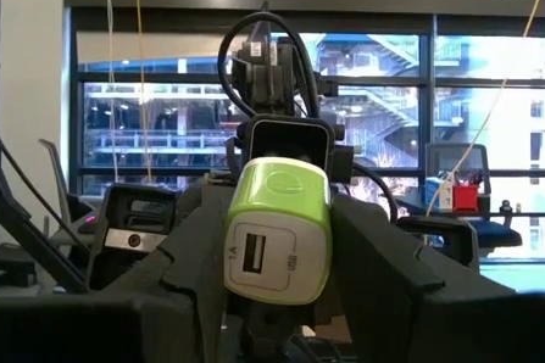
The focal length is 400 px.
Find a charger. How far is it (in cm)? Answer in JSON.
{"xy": [279, 235], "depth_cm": 9.2}
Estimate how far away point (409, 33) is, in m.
3.391
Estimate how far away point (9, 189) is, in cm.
49.2
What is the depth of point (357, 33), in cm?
339.8
